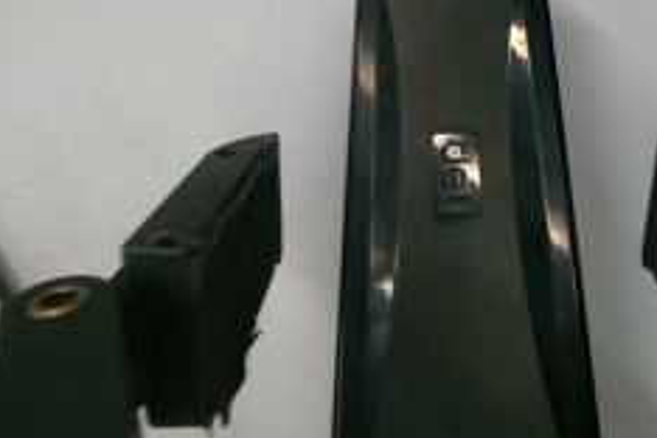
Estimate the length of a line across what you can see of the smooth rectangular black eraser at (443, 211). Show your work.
Physical size ≈ 4.7 cm
Edge pixels: (346, 211), (571, 211)
Apparent size = 571 - 346 = 225 px
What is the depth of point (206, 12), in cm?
19.7
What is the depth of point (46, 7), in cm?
20.6
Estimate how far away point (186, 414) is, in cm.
7.1
